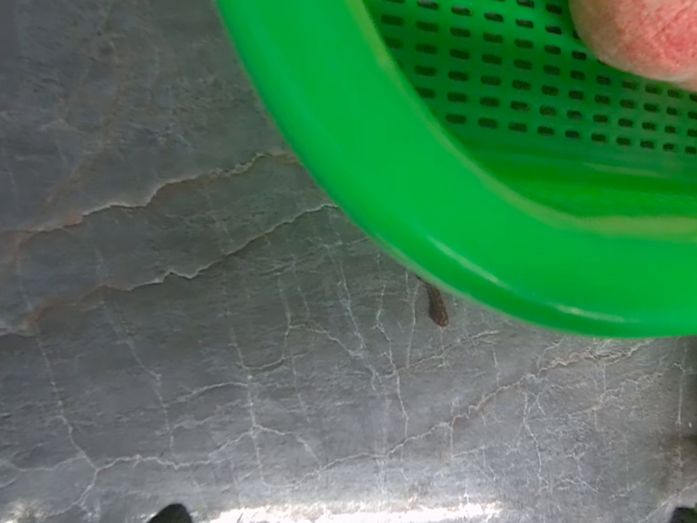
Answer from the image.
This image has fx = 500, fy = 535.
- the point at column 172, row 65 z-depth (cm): 14.3
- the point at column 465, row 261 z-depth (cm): 6.3
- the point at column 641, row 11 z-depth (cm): 12.0
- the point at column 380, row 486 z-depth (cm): 16.3
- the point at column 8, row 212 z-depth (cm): 13.7
